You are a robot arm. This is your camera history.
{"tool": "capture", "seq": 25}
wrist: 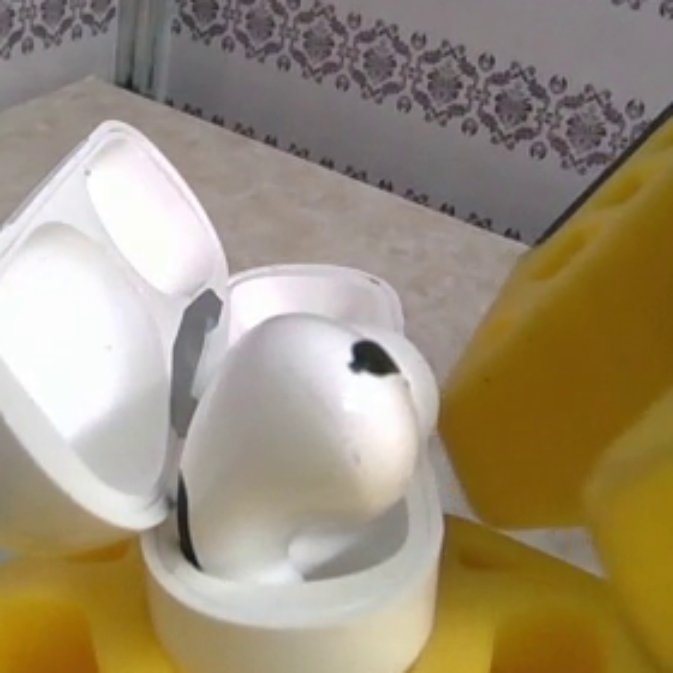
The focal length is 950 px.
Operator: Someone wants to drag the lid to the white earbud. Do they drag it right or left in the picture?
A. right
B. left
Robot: A.
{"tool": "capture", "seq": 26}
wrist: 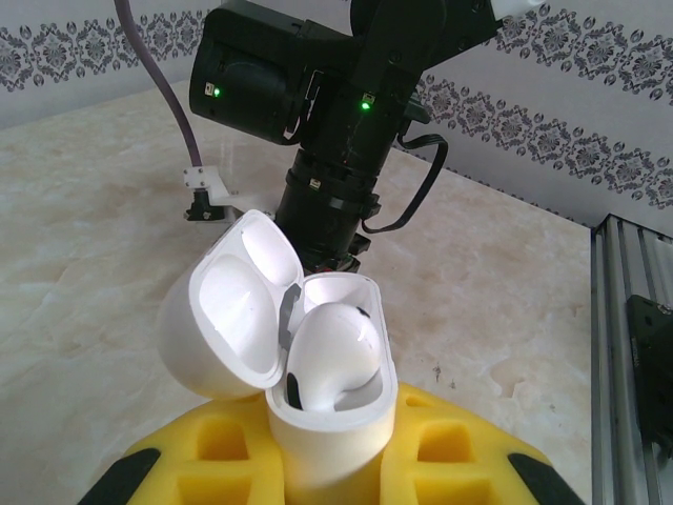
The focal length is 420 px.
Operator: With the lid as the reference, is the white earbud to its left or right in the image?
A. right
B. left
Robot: A.
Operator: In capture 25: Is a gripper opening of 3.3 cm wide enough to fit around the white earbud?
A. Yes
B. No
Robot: A.
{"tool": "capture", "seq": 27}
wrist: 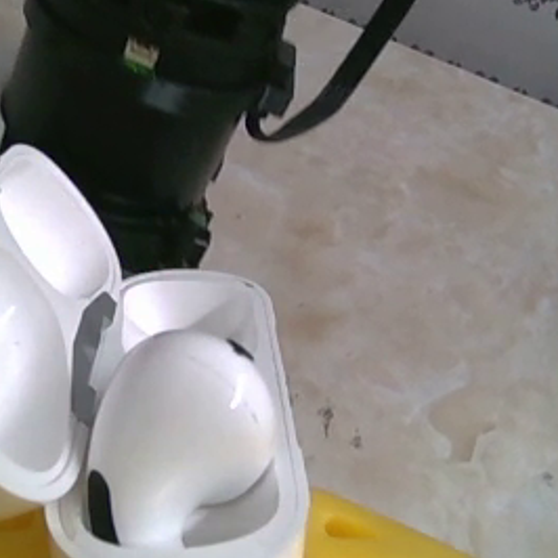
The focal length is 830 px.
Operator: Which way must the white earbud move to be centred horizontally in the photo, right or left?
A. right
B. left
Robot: A.
